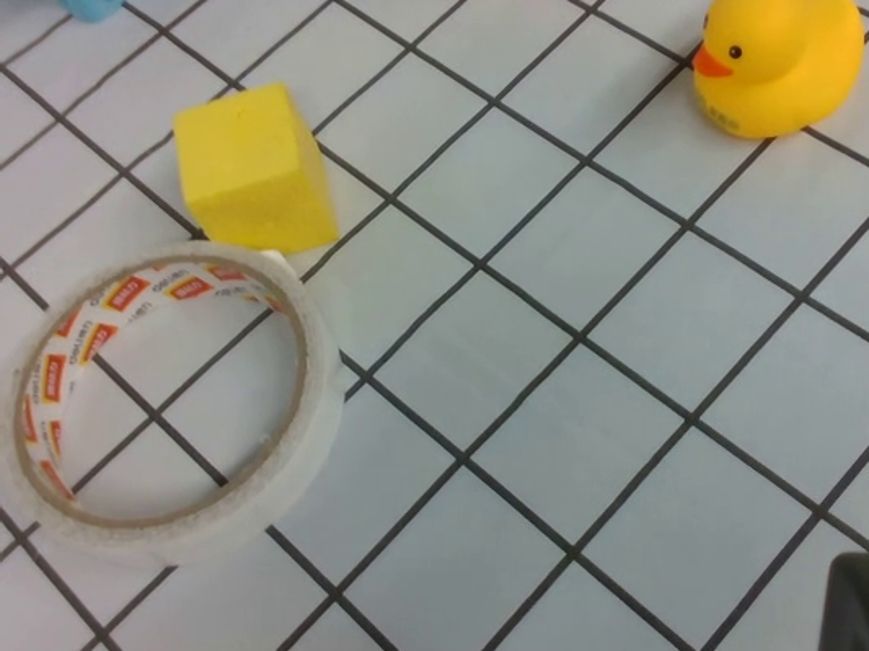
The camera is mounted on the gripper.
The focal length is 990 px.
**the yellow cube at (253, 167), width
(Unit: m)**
Approximately 0.044 metres.

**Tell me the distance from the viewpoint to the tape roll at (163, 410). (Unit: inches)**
Approximately 11.1 inches.

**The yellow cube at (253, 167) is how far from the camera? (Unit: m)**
Approximately 0.273 metres.

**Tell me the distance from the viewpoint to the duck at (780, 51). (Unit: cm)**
Approximately 26.9 centimetres.

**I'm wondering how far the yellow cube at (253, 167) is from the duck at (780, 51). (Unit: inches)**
Approximately 5.8 inches.

